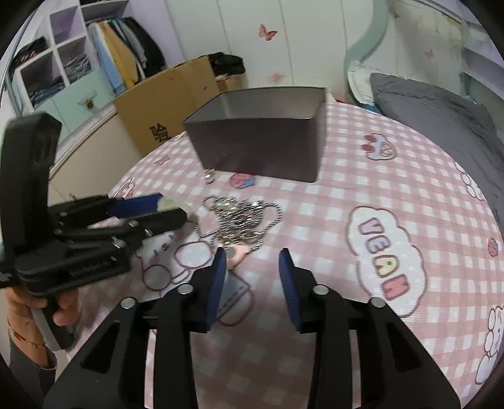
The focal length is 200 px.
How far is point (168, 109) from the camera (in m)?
0.709
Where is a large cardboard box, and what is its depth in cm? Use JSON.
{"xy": [153, 109], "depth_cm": 71.5}
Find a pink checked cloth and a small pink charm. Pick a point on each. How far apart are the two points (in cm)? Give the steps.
Pink checked cloth: pixel (392, 222), depth: about 13.0 cm
Small pink charm: pixel (237, 252), depth: about 14.8 cm
Gap in the image plane: about 13.1 cm
Depth gap = 14.8 - 13.0 = 1.8 cm
Total distance = sqrt(gap in the image plane^2 + depth gap^2) = sqrt(13.1^2 + 1.8^2) = 13.2 cm
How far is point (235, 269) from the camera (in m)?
0.139
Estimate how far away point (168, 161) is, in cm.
27.1
